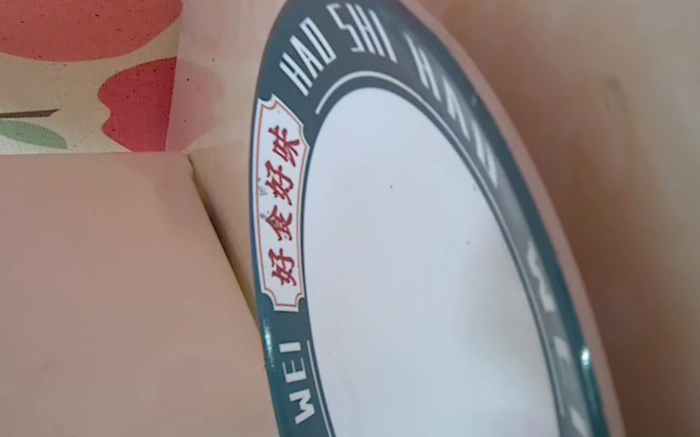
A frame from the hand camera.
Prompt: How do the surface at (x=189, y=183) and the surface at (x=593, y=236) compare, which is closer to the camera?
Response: surface at (x=593, y=236)

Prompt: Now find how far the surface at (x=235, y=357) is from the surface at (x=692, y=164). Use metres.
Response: 0.249

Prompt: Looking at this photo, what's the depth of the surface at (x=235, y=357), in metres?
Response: 0.288

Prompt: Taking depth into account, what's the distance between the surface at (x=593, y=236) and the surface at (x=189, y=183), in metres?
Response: 0.355

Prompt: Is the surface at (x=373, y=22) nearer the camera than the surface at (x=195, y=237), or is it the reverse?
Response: surface at (x=373, y=22)

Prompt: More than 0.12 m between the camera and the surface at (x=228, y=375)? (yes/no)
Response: yes

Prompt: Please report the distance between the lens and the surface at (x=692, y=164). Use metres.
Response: 0.069

